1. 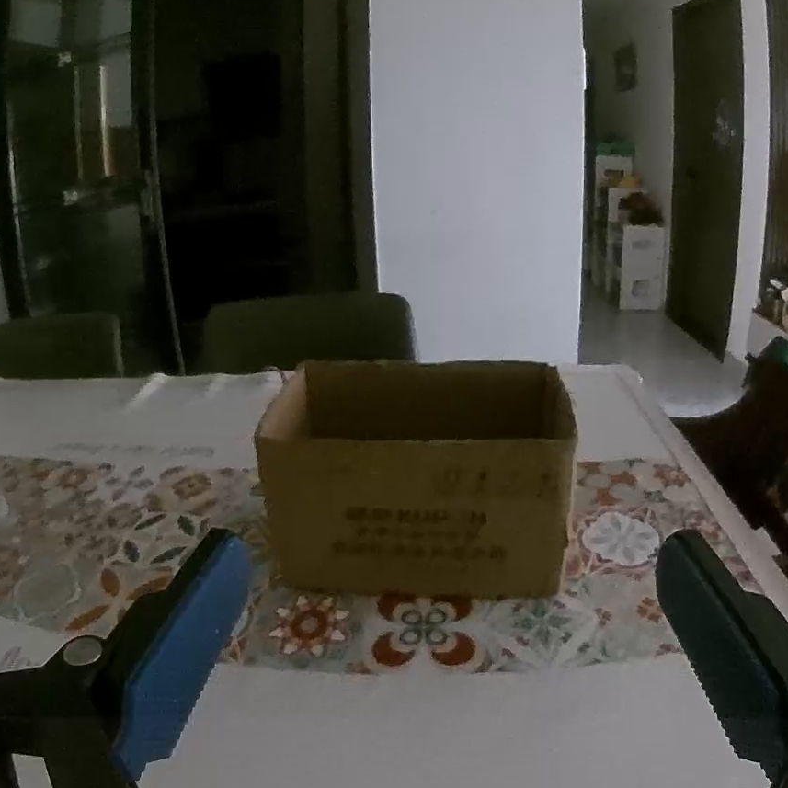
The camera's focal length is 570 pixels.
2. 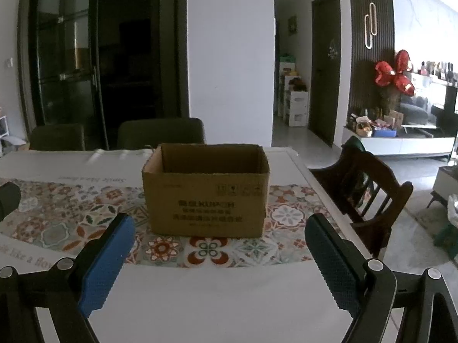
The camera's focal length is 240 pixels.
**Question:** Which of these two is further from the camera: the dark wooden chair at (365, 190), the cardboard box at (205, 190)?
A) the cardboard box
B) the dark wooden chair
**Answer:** B) the dark wooden chair

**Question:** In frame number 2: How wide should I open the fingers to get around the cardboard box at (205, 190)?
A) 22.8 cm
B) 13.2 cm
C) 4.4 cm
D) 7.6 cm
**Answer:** A) 22.8 cm

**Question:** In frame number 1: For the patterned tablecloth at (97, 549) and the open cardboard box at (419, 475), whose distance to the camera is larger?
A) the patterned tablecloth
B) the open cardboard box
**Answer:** A) the patterned tablecloth

